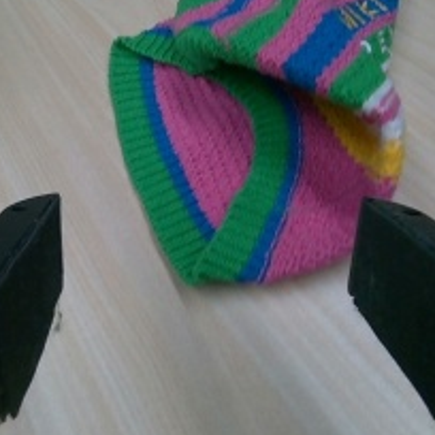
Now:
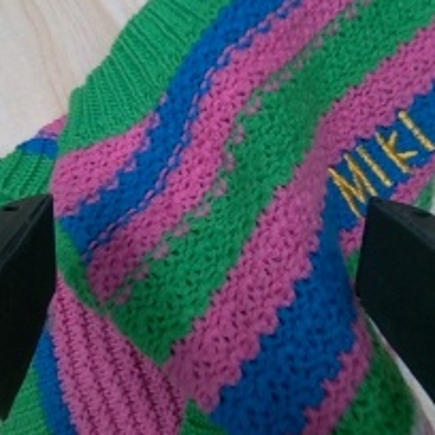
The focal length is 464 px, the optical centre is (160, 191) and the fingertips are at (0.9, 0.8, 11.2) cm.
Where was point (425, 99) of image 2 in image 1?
out of view
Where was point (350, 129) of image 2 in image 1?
out of view
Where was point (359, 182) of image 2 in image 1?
[348, 19]
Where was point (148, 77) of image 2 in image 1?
out of view
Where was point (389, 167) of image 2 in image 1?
[363, 16]
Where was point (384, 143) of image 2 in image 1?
[360, 6]
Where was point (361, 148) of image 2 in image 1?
[348, 6]
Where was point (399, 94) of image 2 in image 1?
out of view
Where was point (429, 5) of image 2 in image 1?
out of view
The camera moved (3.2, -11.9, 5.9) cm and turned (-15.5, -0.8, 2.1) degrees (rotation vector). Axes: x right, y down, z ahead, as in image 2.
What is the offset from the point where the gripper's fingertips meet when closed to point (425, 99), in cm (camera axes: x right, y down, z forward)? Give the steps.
In image 1: out of view, so can't triangulate
Estimated depth ≈ 11.0 cm
Right of the camera = (x - centre x) · depth / focal length = (425 - 160) · 11.0 / 464 = 6.3 cm
Down from the camera = (y - centre y) · depth / focal length = (99 - 191) · 11.0 / 464 = -2.2 cm
From the fingertips = (right, down, depth) - fingertips = (6.3, -2.2, 11.0) - (0.9, 0.8, 11.2) = (5.4, -3.0, -0.2) cm
Is that point where the fingertips would close? no
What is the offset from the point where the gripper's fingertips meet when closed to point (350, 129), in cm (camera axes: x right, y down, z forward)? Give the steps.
In image 1: out of view, so can't triangulate
Estimated depth ≈ 10.6 cm
Right of the camera = (x - centre x) · depth / focal length = (350 - 160) · 10.6 / 464 = 4.3 cm
Down from the camera = (y - centre y) · depth / focal length = (129 - 191) · 10.6 / 464 = -1.4 cm
From the fingertips = (right, down, depth) - fingertips = (4.3, -1.4, 10.6) - (0.9, 0.8, 11.2) = (3.4, -2.2, -0.6) cm
Is that point where the fingertips would close? no
